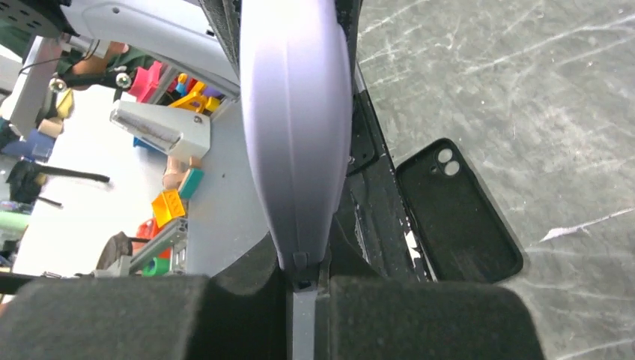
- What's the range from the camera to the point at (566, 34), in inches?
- About 11.9 inches
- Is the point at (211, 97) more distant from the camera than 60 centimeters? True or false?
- True
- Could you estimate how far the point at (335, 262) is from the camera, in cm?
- About 8.8 centimeters
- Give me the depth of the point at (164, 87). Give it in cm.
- About 116.1 centimeters
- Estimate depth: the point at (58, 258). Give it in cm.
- About 197.9 centimeters
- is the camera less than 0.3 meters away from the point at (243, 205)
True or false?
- False
